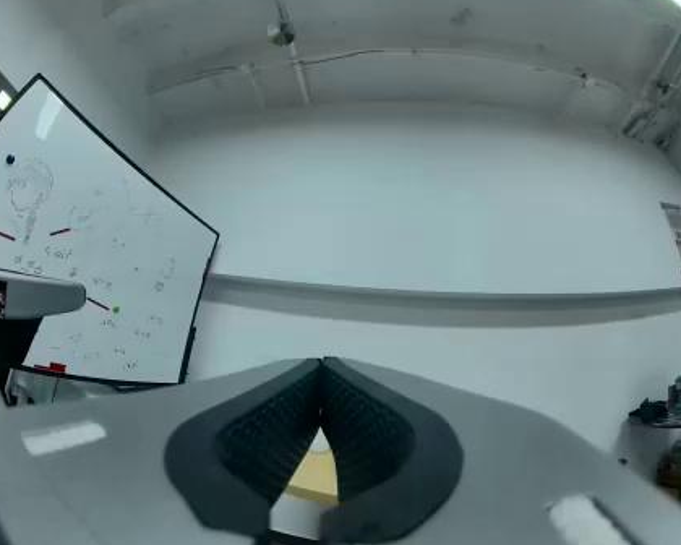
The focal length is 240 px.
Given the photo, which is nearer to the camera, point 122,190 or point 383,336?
point 122,190

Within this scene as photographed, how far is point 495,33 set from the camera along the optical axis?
3.740ft

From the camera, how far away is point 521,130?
1.47 m

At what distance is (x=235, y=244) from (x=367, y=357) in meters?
0.98

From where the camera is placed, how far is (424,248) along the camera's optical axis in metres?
1.25

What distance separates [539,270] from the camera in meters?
1.14

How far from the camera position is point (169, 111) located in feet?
6.05

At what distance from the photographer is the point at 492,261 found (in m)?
1.19

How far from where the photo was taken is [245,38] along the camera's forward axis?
135.6 centimetres

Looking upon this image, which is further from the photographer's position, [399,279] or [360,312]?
[360,312]

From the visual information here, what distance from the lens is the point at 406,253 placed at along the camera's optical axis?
1.25 meters

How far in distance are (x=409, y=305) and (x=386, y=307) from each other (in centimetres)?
12.3

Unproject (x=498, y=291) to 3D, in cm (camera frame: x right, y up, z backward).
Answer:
(79.2, -11.0, -113.4)

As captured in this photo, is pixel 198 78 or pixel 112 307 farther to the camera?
pixel 198 78

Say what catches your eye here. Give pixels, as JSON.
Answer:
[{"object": "table", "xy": [313, 474]}]

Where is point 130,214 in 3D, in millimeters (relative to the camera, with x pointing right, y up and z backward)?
(-865, 213, -789)

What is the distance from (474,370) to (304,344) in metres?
0.90

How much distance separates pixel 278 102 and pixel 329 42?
26.70 inches
